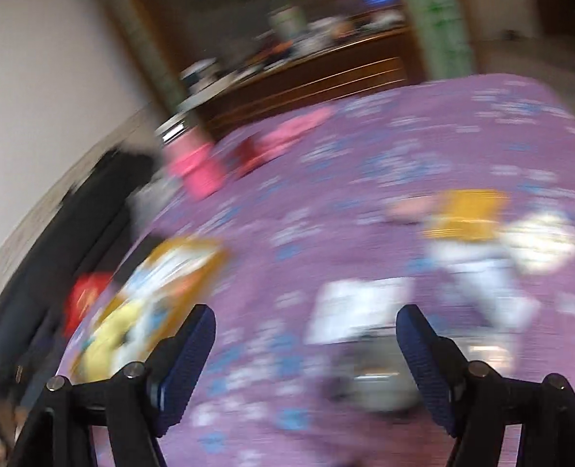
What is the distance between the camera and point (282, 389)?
Looks like 25.1 centimetres.
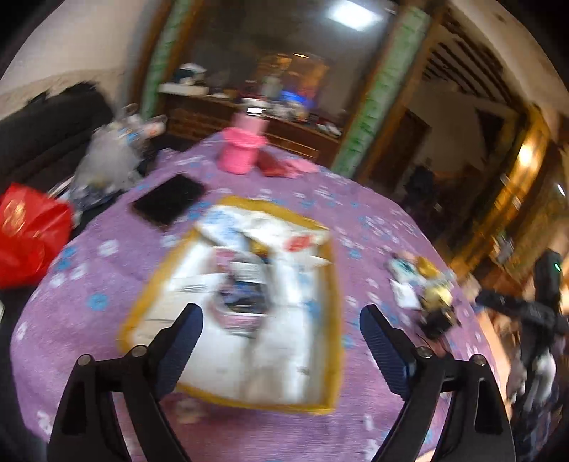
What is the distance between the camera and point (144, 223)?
Looks like 26.9 centimetres.
